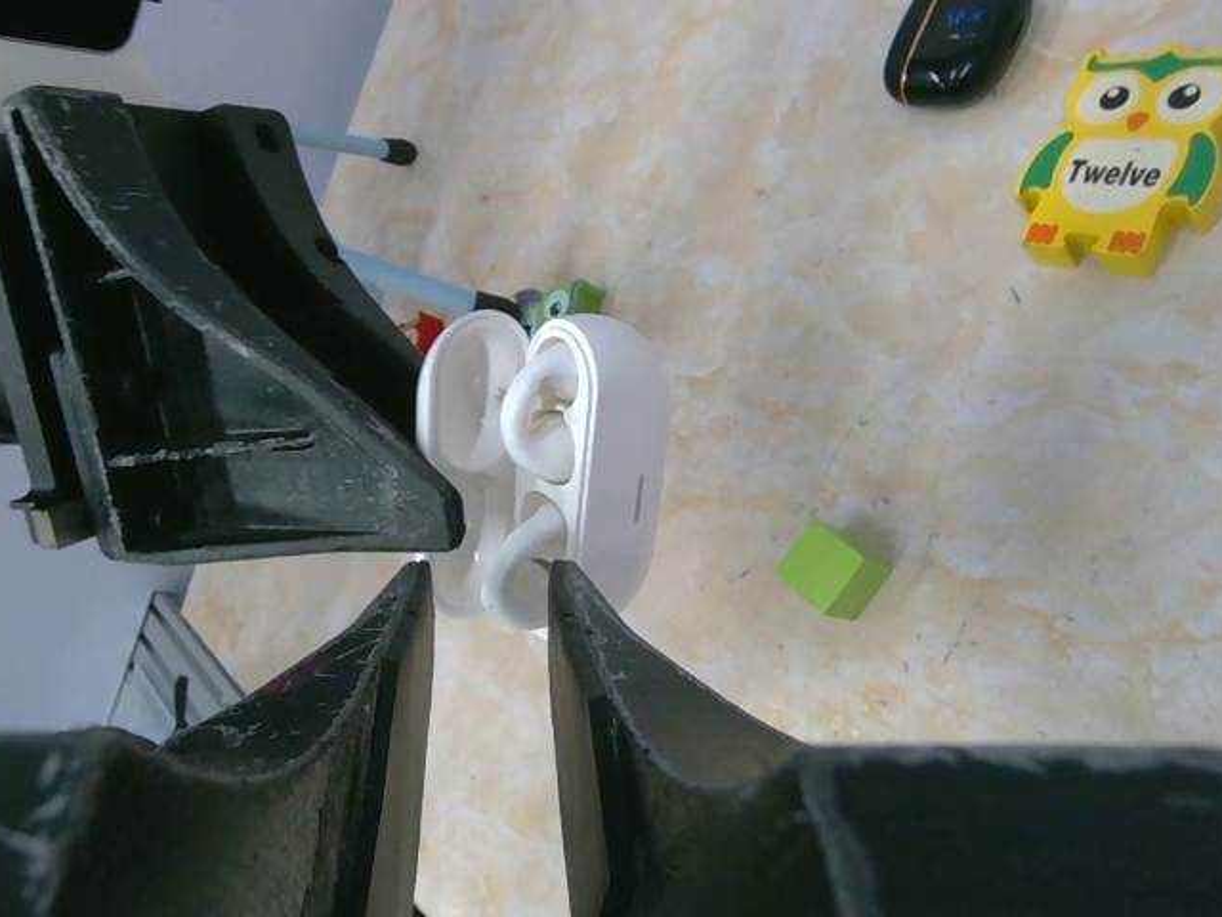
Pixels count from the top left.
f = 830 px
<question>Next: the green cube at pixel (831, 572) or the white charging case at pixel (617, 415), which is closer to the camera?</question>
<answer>the white charging case</answer>
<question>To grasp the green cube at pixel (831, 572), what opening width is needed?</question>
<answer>about 3.3 centimetres</answer>
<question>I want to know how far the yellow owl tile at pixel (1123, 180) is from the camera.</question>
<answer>about 25.9 centimetres</answer>
